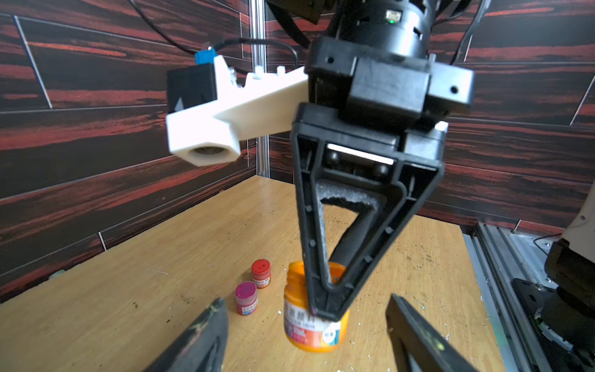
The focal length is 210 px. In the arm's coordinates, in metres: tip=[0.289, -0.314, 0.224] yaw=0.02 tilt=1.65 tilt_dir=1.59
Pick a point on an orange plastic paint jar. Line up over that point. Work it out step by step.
Orange plastic paint jar: at (317, 331)
Going straight down, the gripper lands at: (305, 309)
Gap right in the picture ~ 0.006 m
Gap up in the picture ~ -0.003 m
Picture right, in the arm's axes = (cos(yaw), sin(yaw)) = (cos(0.02), sin(0.02)) = (1.000, 0.020)
Picture up, in the arm's axes = (-sin(yaw), cos(yaw)) = (-0.020, 1.000)
Move = gap right * picture right + gap up * picture up = 0.006 * (1.000, 0.020) + (-0.003) * (-0.020, 1.000) = (0.006, -0.003) m
Target = tip + move = (0.289, -0.314) + (0.006, -0.003) = (0.295, -0.317) m
Distance to move = sqrt(0.006**2 + (-0.003)**2) = 0.007 m
Lined up to begin with (within 0.02 m)? 0.007 < 0.02, so yes
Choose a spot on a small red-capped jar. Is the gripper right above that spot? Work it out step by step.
Small red-capped jar: at (261, 273)
Going straight down, the gripper lands at: (305, 309)
Gap right in the picture ~ -0.070 m
Gap up in the picture ~ 0.204 m
Picture right, in the arm's axes = (cos(yaw), sin(yaw)) = (cos(0.02), sin(0.02)) = (1.000, 0.020)
Picture up, in the arm's axes = (-sin(yaw), cos(yaw)) = (-0.020, 1.000)
Move = gap right * picture right + gap up * picture up = -0.070 * (1.000, 0.020) + 0.204 * (-0.020, 1.000) = (-0.074, 0.203) m
Target = tip + move = (0.289, -0.314) + (-0.074, 0.203) = (0.215, -0.111) m
Distance to move = sqrt((-0.074)**2 + 0.203**2) = 0.216 m
Lined up (within 0.02 m)? 0.216 >= 0.02, so no
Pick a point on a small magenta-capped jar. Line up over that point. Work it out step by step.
Small magenta-capped jar: at (246, 298)
Going straight down, the gripper lands at: (305, 309)
Gap right in the picture ~ -0.083 m
Gap up in the picture ~ 0.157 m
Picture right, in the arm's axes = (cos(yaw), sin(yaw)) = (cos(0.02), sin(0.02)) = (1.000, 0.020)
Picture up, in the arm's axes = (-sin(yaw), cos(yaw)) = (-0.020, 1.000)
Move = gap right * picture right + gap up * picture up = -0.083 * (1.000, 0.020) + 0.157 * (-0.020, 1.000) = (-0.086, 0.155) m
Target = tip + move = (0.289, -0.314) + (-0.086, 0.155) = (0.203, -0.159) m
Distance to move = sqrt((-0.086)**2 + 0.155**2) = 0.177 m
Lined up to begin with (within 0.02 m)? 0.177 >= 0.02, so no
